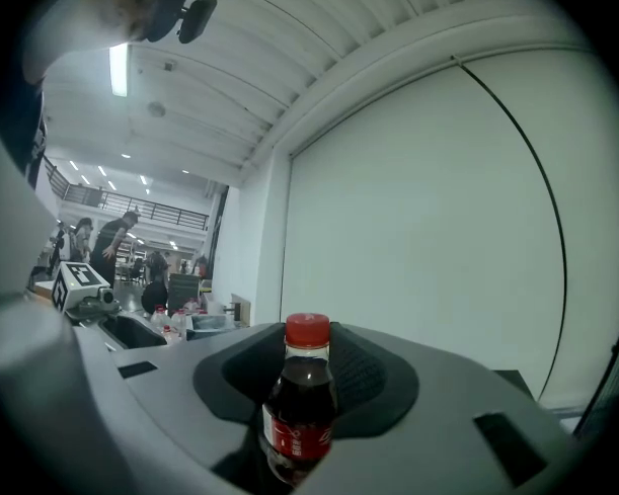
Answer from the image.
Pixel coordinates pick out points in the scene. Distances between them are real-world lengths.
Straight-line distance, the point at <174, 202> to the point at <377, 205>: 7.70 meters.
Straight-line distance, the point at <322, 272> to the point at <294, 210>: 0.67 meters.
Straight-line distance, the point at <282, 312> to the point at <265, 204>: 0.97 meters.
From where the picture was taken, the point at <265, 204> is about 1.34 meters away.
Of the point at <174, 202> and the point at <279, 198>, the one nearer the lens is the point at <279, 198>.
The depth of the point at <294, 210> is 1.35 meters.
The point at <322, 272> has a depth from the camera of 0.98 meters.
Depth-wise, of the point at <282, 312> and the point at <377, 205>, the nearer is the point at <377, 205>.
